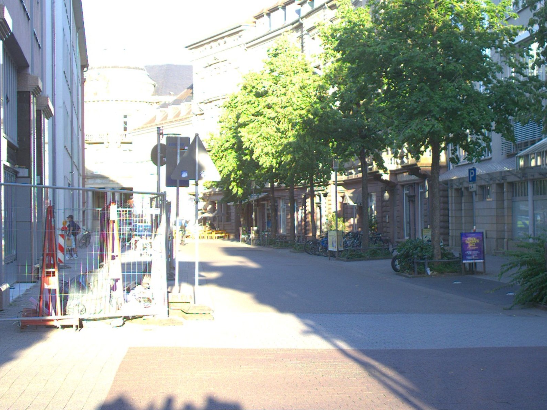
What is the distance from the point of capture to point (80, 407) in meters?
10.0

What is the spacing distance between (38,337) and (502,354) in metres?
5.97

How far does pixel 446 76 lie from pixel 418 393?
24174 mm

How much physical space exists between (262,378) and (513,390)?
250 centimetres

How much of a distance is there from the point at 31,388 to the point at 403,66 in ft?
93.4

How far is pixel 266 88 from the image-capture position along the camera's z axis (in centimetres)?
7009

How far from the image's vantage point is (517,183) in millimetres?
46309

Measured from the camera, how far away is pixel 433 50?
3727 centimetres

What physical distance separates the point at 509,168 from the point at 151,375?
33.6 meters

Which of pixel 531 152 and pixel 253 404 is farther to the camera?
pixel 531 152

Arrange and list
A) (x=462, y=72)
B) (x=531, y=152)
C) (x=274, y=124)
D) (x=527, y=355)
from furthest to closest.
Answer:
1. (x=274, y=124)
2. (x=531, y=152)
3. (x=462, y=72)
4. (x=527, y=355)

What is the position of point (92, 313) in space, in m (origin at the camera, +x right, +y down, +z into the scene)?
(-2.64, 1.58, 17.09)

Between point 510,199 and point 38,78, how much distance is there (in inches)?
917

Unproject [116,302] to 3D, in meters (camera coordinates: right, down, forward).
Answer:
(-2.32, 1.43, 17.29)

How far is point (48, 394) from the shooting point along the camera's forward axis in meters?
10.7

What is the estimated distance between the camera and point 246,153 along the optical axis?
7734cm

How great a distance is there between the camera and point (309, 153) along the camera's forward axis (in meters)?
61.1

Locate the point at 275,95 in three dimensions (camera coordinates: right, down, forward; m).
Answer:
(0.12, -6.67, 71.77)

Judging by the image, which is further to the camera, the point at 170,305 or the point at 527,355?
the point at 170,305

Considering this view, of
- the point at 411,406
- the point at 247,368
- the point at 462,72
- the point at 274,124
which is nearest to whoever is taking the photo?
the point at 411,406

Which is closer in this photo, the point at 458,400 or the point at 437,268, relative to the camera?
the point at 458,400

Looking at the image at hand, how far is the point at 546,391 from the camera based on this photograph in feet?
35.2

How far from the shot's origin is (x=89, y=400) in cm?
1047
